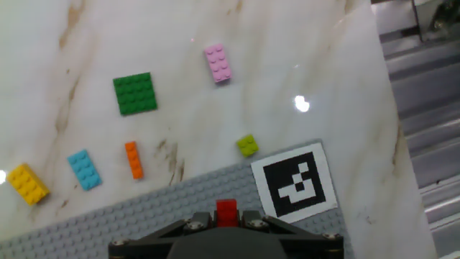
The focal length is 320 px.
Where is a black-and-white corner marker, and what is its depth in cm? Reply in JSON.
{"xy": [291, 173], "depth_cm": 31.0}
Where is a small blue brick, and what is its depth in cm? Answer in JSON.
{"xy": [79, 160], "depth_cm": 28.8}
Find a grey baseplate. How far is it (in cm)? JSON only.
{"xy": [75, 238], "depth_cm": 28.6}
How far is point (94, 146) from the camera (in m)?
0.291
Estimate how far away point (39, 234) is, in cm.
28.2
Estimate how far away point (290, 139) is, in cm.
31.4
